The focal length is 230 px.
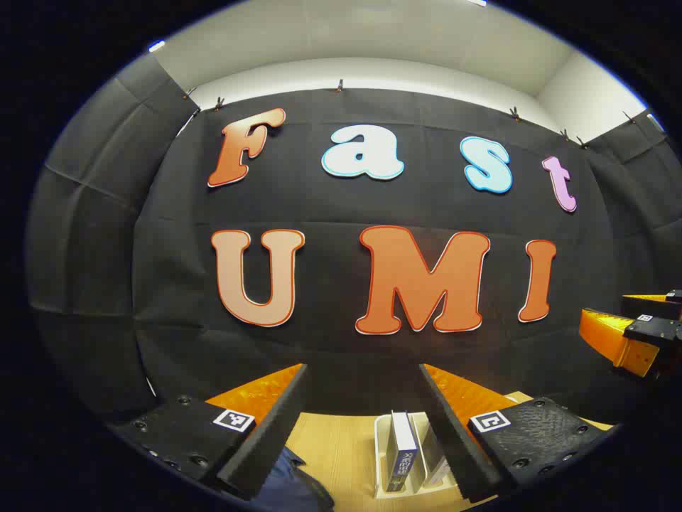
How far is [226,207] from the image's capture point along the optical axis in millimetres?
627

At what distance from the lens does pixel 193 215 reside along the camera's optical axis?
0.64 meters

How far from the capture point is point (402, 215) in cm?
57.8

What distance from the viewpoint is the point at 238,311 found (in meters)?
0.62

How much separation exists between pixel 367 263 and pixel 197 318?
23.71 inches

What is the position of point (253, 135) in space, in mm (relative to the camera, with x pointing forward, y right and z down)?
(626, -310, -462)

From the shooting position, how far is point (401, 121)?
1.952 feet

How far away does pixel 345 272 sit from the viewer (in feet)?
1.92

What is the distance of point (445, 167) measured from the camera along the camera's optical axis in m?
0.58

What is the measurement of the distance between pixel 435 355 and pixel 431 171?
0.62 metres

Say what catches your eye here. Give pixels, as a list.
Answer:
- white bookshelf (383, 455)

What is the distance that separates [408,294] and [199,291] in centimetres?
65.5

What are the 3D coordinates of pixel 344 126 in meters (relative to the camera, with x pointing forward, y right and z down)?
(0.608, 0.000, -0.467)

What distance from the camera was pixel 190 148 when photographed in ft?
2.05

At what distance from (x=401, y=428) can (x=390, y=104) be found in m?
1.01
